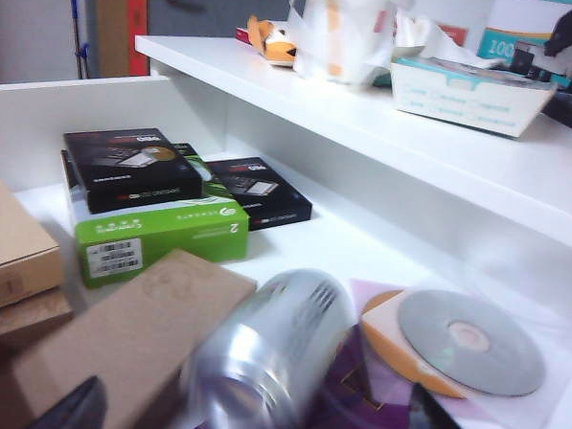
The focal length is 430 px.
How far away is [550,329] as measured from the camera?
1.198 ft

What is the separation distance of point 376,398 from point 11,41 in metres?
2.12

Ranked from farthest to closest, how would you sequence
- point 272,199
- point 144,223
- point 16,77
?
1. point 16,77
2. point 272,199
3. point 144,223

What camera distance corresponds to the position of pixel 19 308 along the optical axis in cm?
29.1

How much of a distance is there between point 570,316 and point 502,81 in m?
0.20

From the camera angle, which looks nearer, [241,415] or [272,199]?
[241,415]

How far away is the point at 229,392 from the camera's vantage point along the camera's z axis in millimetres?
239

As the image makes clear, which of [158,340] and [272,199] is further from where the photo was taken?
[272,199]

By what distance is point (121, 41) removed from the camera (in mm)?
1682

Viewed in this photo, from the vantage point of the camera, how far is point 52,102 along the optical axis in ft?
1.53

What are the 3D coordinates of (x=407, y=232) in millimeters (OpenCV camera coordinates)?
(129, 19, 458)

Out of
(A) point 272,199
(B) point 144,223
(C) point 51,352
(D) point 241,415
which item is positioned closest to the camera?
(D) point 241,415

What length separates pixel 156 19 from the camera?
55.58 inches

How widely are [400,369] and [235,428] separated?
137mm

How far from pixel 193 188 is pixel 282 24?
0.22m

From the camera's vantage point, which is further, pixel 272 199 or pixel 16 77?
pixel 16 77

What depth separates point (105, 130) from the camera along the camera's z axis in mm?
515

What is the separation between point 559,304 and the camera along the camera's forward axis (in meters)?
0.36

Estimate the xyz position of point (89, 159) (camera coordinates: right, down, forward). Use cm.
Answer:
(-18.6, -5.2, 42.0)

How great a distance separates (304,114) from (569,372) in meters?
0.28

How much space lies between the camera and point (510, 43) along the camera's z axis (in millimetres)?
676

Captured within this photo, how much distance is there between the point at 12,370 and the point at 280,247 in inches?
10.02

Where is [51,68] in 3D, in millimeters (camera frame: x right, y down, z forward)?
(-1048, -653, 1981)
